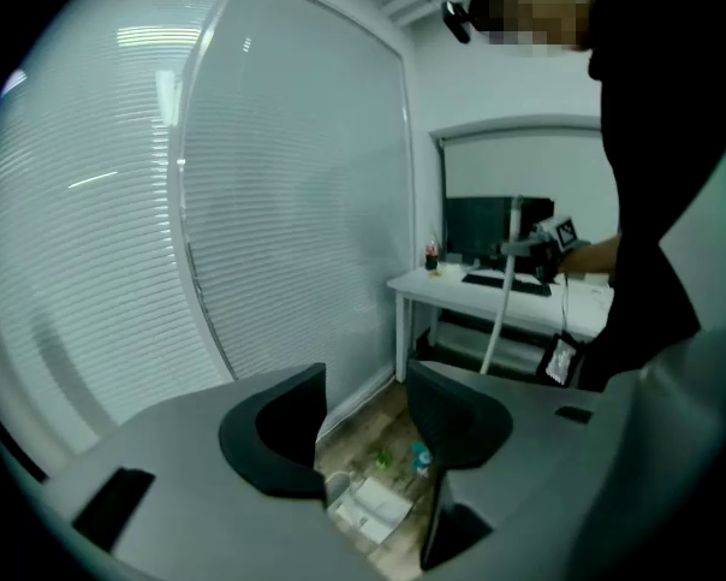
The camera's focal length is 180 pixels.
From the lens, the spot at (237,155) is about 39 cm away.
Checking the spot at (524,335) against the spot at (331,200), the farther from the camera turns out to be the spot at (524,335).
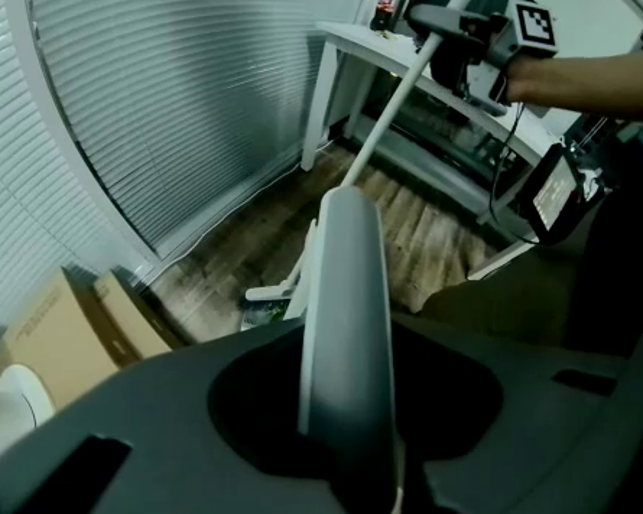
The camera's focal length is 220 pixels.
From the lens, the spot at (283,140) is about 99 cm away.
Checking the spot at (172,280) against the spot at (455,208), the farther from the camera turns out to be the spot at (455,208).
